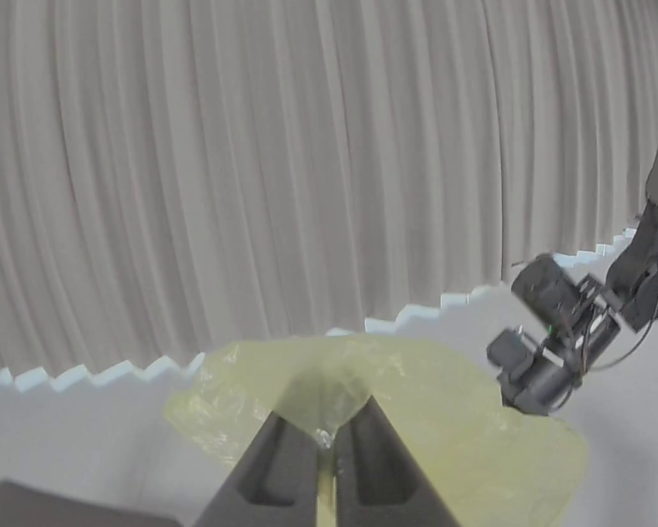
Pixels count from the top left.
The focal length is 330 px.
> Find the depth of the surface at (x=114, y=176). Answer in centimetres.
About 109.6 centimetres from the camera.
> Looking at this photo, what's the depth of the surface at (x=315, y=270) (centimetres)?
137.0 centimetres.
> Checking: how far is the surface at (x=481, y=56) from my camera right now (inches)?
It's roughly 49.5 inches from the lens.
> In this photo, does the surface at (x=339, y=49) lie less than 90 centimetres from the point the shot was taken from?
No.
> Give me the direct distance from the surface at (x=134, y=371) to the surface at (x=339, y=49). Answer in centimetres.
About 165.6 centimetres.
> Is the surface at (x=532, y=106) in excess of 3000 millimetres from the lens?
No.
